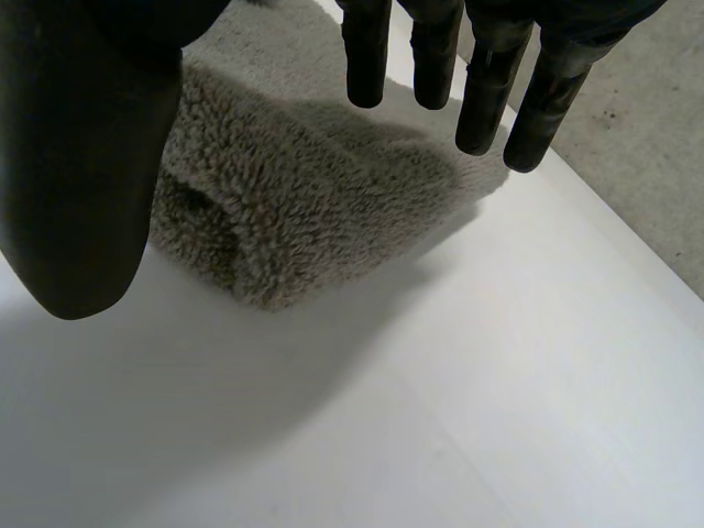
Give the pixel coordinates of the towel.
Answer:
[286, 220]

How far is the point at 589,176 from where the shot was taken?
58.4 centimetres

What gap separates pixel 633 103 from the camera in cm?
53.6

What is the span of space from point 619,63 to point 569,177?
15.1 centimetres

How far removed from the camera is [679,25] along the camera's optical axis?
49.3 cm

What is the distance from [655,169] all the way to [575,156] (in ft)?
0.306

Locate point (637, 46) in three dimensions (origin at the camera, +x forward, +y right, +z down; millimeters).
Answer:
(519, 350, -259)

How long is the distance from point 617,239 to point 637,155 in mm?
127

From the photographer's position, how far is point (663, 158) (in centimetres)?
53.2

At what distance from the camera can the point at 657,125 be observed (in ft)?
1.730

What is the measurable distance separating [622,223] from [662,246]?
0.217ft

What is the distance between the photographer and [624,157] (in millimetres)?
556

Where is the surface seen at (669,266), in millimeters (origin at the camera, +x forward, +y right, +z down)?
(556, 416, 8)

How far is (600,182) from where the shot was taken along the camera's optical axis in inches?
22.79

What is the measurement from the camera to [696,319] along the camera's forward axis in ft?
1.594
